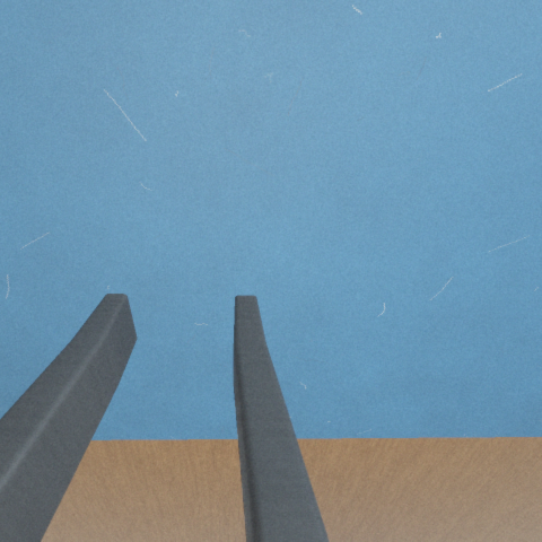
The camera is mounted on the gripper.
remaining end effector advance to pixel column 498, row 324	5.8 cm.
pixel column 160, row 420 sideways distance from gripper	4.3 cm left.
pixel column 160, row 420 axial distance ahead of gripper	5.4 cm.
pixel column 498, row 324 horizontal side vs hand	Right.
